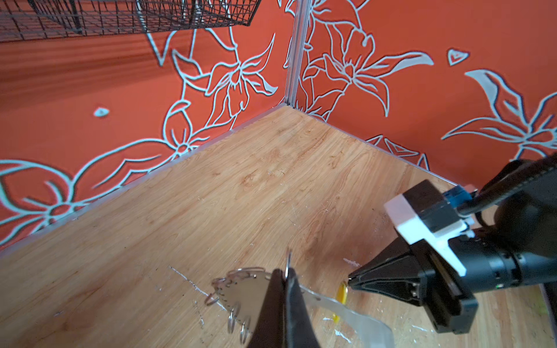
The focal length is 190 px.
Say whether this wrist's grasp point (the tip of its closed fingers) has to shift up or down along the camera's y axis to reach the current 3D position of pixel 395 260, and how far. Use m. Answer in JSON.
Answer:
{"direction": "down", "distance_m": 0.048}

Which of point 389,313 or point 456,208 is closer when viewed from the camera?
point 456,208

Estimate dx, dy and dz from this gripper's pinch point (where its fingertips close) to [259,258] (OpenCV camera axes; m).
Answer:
(-0.039, 0.092, 0.232)

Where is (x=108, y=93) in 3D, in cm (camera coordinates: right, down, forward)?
(-29.4, -11.6, 32.8)

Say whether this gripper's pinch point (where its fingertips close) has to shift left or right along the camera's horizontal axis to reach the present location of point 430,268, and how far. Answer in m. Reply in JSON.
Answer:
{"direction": "right", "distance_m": 0.149}

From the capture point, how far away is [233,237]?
1.136 feet

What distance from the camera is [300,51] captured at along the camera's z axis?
0.687m

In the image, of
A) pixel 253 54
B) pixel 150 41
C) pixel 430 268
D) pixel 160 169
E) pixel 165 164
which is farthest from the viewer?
pixel 253 54

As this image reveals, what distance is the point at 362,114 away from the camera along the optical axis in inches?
26.47

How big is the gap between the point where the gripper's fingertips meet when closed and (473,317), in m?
0.211

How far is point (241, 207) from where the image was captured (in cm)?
39.1

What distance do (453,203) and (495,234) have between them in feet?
0.292

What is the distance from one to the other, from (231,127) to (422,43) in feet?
1.840

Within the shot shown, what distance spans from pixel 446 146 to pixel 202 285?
70.2cm

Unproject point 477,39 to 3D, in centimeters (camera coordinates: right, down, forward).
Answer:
(44.5, -27.4, 44.4)

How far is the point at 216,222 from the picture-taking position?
36.3 centimetres

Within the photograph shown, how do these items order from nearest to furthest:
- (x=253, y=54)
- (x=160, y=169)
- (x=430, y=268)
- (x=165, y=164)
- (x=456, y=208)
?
(x=456, y=208) < (x=430, y=268) < (x=160, y=169) < (x=165, y=164) < (x=253, y=54)

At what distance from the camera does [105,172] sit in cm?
37.3

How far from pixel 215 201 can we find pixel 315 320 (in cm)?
25.8

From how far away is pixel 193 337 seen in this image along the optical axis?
0.246 meters

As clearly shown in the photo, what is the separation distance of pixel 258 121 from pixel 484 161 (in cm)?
65.6

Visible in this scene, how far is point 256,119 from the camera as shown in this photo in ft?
2.139

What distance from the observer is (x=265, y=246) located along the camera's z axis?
1.120 feet

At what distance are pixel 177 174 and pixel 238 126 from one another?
0.255 metres

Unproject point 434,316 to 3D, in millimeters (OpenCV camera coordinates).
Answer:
(160, 148, 206)

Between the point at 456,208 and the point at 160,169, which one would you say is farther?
the point at 160,169

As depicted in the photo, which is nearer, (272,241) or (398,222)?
(398,222)
